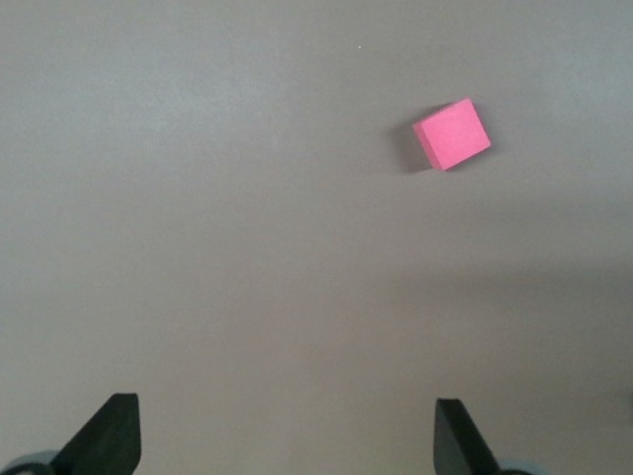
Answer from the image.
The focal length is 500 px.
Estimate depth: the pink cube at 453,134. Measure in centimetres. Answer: 55.4
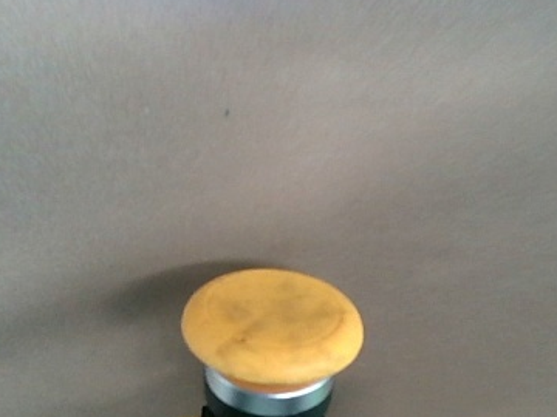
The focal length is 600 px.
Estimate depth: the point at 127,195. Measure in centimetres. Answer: 14.6
